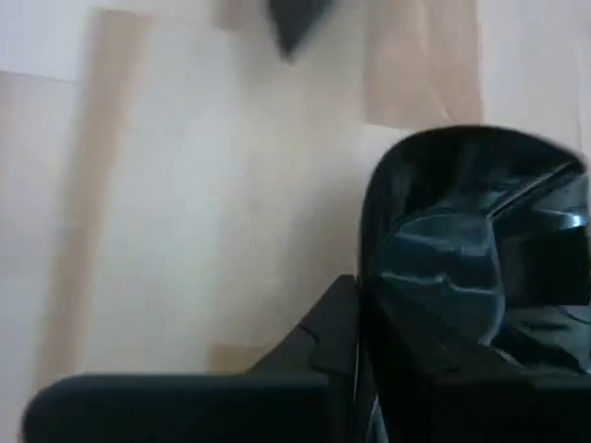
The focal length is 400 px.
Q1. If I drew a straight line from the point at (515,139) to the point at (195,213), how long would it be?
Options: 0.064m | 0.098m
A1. 0.098m

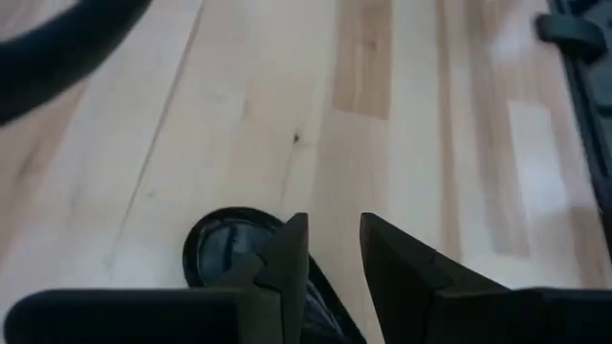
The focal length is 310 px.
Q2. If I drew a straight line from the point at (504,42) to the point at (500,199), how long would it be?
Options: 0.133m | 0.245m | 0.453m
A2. 0.133m

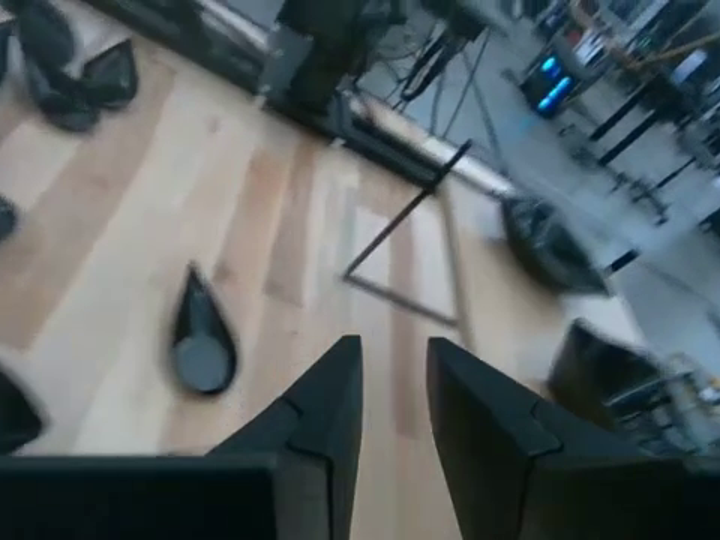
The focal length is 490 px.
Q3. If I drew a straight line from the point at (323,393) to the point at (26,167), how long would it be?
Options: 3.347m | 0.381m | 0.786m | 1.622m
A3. 0.381m

